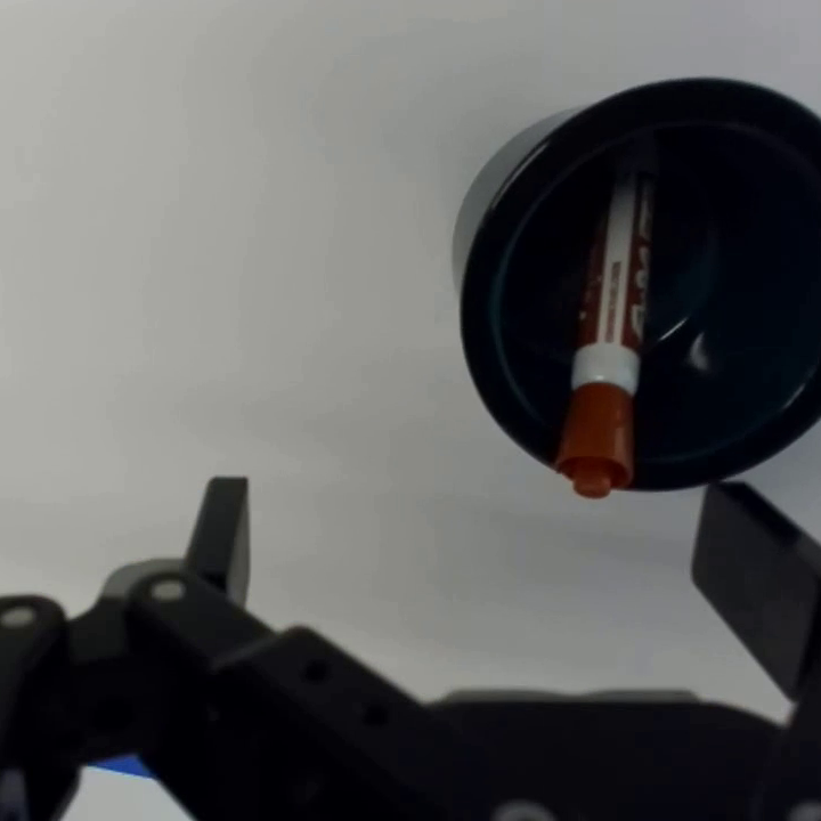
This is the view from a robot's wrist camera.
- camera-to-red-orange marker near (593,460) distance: 8.2 in
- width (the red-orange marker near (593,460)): 0.6 in
